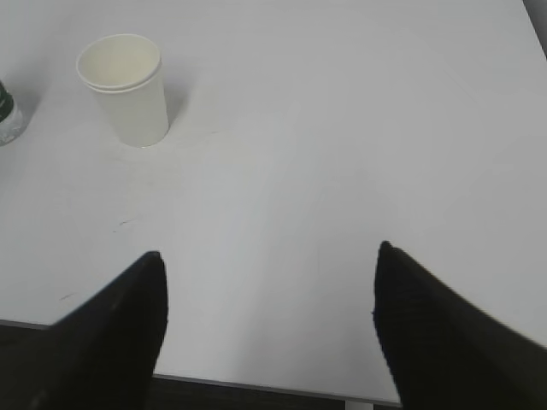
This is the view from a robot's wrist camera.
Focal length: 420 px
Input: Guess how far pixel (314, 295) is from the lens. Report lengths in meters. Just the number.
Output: 0.346
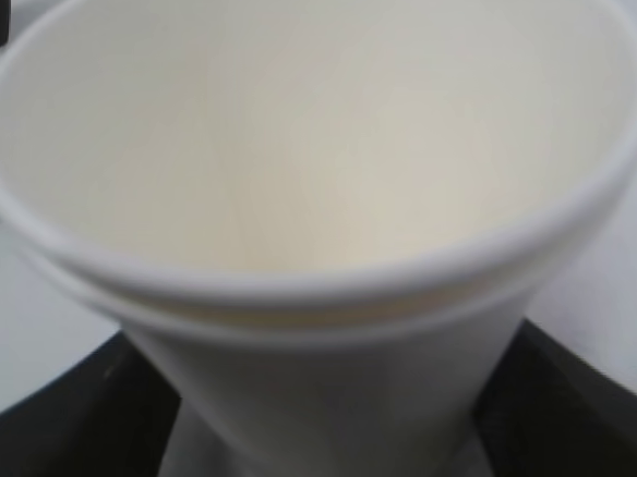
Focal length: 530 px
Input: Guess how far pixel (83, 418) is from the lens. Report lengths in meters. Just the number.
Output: 0.075
